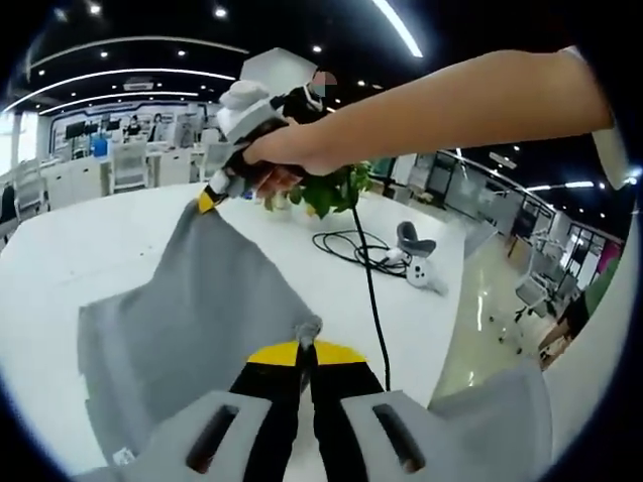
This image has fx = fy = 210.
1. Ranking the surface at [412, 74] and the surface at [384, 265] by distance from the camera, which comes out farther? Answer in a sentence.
Between the surface at [412, 74] and the surface at [384, 265], the more distant from the lens is the surface at [412, 74].
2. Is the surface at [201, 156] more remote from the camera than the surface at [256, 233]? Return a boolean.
true
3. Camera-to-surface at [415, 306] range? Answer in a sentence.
The depth of the surface at [415, 306] is 45.3cm.
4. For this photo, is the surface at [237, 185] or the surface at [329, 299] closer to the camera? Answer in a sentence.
In the depth comparison of the surface at [237, 185] and the surface at [329, 299], the closer one is the surface at [237, 185].
